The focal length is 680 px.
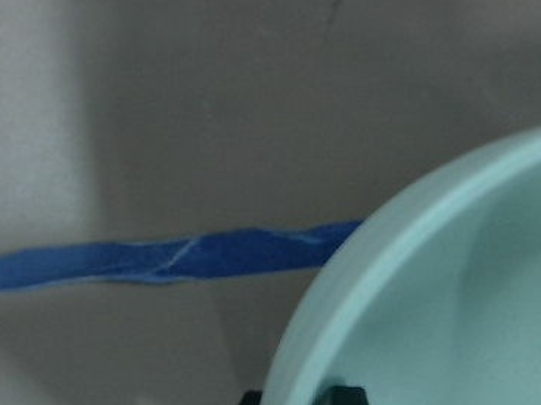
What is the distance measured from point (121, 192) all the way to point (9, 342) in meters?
0.042

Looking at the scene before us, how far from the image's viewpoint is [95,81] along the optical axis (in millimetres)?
138

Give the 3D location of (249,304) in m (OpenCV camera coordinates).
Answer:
(-0.005, 0.023, 0.155)

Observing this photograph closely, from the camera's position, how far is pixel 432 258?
14.5 cm

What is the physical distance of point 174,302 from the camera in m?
0.152

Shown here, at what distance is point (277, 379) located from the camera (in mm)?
139

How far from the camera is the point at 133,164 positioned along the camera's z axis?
14.3 cm

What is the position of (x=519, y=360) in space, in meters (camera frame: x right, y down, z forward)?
(0.057, 0.036, 0.159)

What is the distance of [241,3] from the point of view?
0.139 m

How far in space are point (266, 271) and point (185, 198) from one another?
25 mm

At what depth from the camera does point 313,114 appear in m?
0.147

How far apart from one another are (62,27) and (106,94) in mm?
16

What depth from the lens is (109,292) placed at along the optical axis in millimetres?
149

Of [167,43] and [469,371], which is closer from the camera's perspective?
[167,43]

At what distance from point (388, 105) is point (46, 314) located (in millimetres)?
87

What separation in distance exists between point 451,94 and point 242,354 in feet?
0.245

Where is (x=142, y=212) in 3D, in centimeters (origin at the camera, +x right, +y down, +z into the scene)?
(-2.8, 0.2, 14.6)

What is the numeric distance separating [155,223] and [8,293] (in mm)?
35

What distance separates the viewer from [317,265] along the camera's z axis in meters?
0.155
